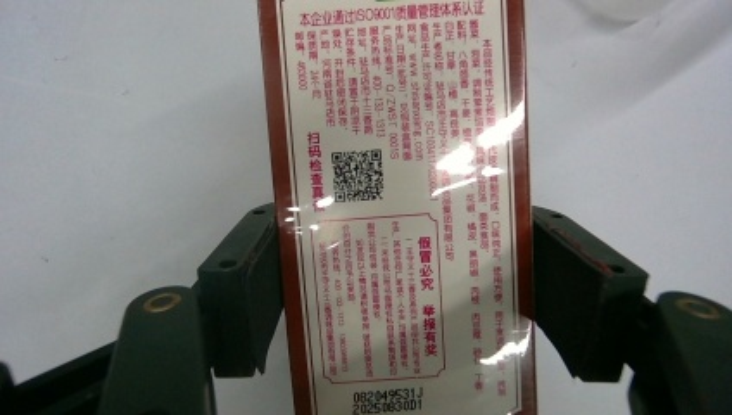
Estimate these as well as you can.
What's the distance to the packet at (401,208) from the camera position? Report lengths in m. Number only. 0.076
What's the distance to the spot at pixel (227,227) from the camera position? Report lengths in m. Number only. 0.146
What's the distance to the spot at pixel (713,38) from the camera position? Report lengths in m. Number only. 0.181
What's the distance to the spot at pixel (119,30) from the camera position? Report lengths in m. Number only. 0.167
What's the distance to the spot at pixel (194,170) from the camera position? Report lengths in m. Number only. 0.151
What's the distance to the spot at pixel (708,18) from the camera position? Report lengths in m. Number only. 0.184
